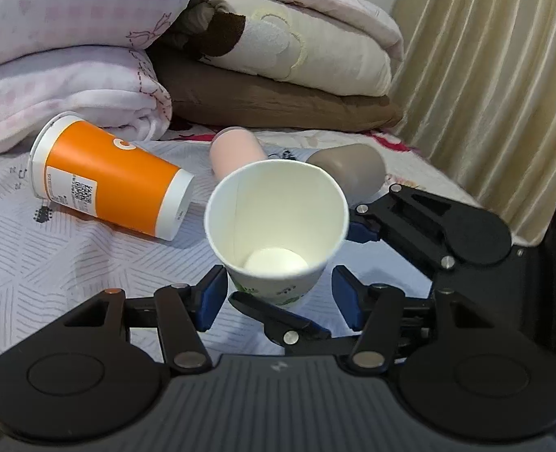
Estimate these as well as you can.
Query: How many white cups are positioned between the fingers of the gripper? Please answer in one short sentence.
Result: There is one white cup between the fingers of the gripper.
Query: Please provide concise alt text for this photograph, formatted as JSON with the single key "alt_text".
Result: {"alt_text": "A black robotic gripper around a white cup above a bed, with further items and folded bedding behind it."}
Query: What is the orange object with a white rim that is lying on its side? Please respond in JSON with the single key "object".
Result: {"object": "cup"}
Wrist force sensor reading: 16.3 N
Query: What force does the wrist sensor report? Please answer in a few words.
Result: 16.3 N
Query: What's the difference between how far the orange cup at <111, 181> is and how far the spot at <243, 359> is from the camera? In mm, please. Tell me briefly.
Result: The orange cup at <111, 181> sits 137 millimetres further back.
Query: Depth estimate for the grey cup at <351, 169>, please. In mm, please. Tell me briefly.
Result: 325 millimetres.
